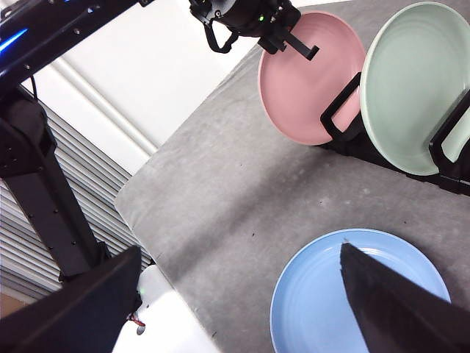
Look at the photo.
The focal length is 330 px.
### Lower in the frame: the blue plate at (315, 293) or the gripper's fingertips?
The blue plate at (315, 293)

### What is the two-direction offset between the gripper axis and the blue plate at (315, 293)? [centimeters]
Right 9.4 centimeters; down 22.0 centimeters

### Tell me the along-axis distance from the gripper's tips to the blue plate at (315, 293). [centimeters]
23.4 centimeters

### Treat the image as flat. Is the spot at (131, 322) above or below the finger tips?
Below

